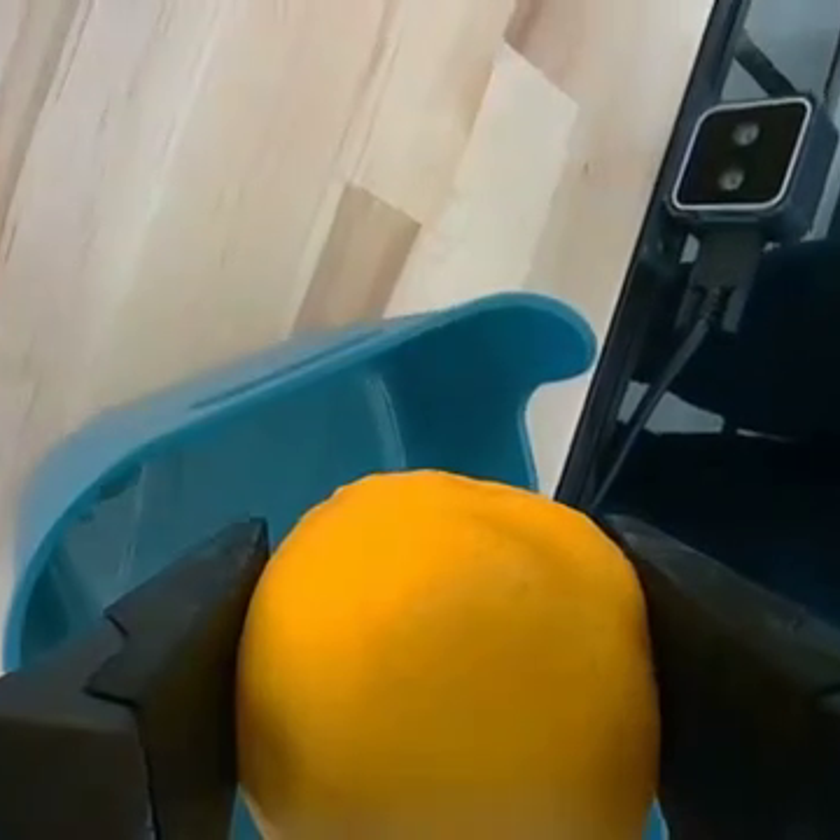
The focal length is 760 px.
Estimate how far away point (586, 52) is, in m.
0.27
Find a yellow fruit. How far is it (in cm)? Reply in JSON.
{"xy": [446, 691], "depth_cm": 7.5}
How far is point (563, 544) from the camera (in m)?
0.09
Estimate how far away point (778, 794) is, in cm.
6.5
